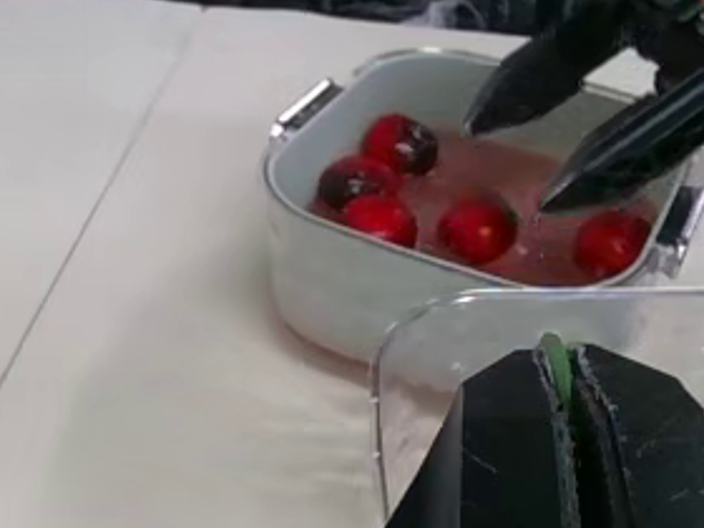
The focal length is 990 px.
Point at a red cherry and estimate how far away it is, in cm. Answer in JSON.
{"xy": [396, 142], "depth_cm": 41.1}
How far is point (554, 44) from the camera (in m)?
0.356
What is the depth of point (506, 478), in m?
0.071
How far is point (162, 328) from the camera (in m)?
0.396
